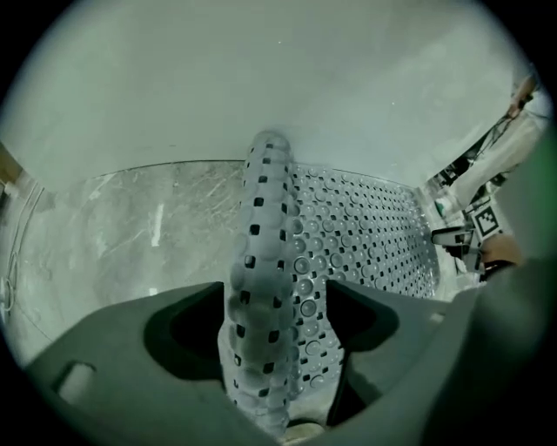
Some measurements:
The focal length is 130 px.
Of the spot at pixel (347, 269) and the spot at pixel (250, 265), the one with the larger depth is the spot at pixel (347, 269).
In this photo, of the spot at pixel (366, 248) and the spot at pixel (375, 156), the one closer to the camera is the spot at pixel (366, 248).
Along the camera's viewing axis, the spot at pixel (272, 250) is 0.105 m out.
